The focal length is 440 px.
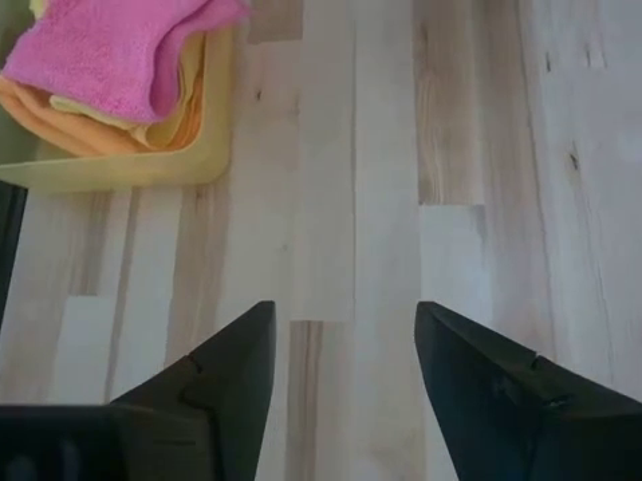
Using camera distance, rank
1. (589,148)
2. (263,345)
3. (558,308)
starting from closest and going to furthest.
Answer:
(263,345)
(558,308)
(589,148)

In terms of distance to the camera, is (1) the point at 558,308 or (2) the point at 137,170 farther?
(2) the point at 137,170

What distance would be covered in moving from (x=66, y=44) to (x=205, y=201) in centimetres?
13.9

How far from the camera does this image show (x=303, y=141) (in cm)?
32.9

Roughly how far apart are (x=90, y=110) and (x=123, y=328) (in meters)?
0.156

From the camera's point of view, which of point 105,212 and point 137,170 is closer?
point 137,170

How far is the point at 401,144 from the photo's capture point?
1.039 feet

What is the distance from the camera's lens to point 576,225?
28.4cm

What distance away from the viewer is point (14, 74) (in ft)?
0.966

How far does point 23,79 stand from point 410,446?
0.354m

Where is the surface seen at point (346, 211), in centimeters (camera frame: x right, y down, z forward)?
(1.8, -2.1, 30.9)

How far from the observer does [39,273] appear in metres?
0.333

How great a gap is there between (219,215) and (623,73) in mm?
302

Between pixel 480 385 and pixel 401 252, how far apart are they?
0.224m

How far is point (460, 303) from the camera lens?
282mm

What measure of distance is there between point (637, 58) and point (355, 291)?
0.253m

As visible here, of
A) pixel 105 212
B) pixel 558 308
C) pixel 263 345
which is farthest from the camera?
pixel 105 212

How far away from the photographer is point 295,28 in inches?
14.04

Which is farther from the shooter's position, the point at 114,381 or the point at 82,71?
the point at 114,381

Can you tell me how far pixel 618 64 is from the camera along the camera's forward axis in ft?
1.010

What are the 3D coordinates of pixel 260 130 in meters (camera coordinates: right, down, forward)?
(-0.047, -0.085, 0.337)

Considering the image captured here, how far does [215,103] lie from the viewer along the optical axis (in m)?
0.301

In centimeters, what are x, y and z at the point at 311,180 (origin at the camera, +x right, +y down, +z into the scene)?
(-0.7, -4.4, 32.0)
